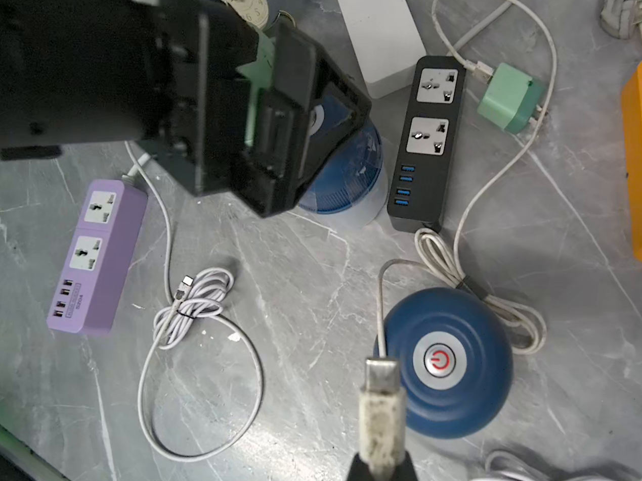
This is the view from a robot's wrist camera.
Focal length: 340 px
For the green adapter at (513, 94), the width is 5 centimeters.
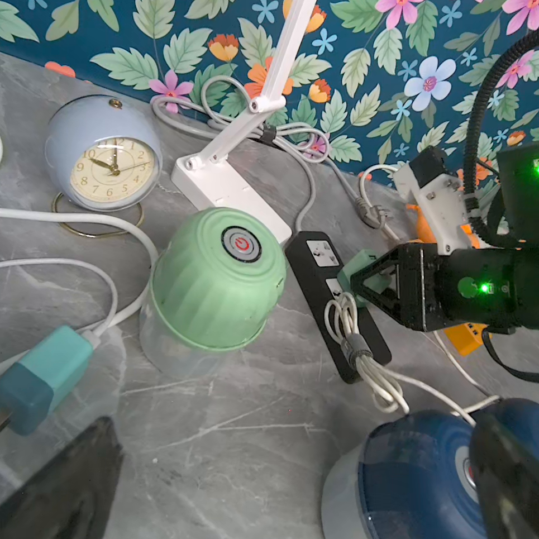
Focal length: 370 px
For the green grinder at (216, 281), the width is 8 centimeters.
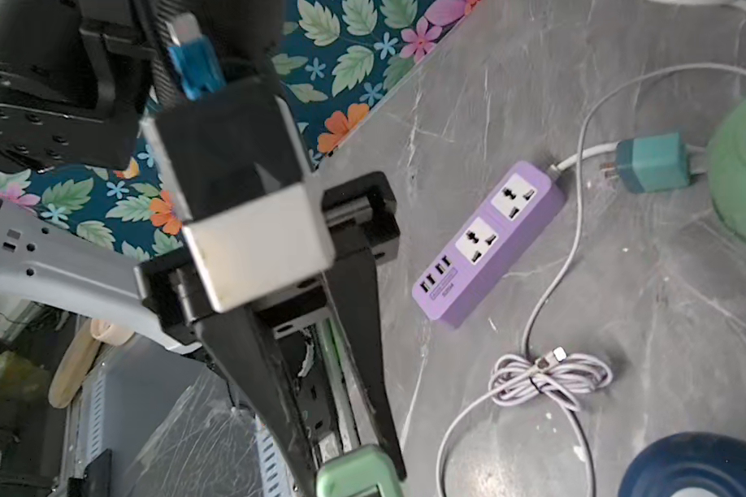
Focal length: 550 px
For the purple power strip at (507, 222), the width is 6 centimeters.
